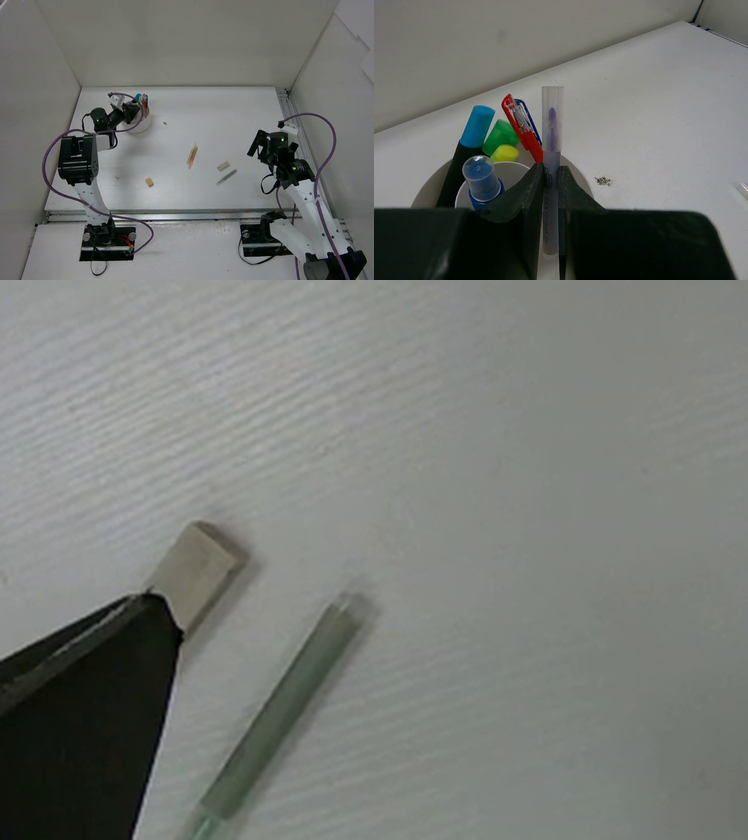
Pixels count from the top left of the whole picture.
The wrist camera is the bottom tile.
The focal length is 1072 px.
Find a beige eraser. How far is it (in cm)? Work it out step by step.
Location: (196, 568)
Edge pixels: (166, 556), (221, 599)
Apparent size = sqrt((221 - 166)^2 + (599 - 556)^2) = 70 px
Actual size: about 2.3 cm
Depth = focal length * actual size / apparent size = 1072 * 2.3 / 70 = 35.2 cm
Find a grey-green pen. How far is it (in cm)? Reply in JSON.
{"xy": [253, 752], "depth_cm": 33.1}
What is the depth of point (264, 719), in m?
0.33
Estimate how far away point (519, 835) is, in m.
0.32
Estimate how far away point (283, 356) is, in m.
0.34
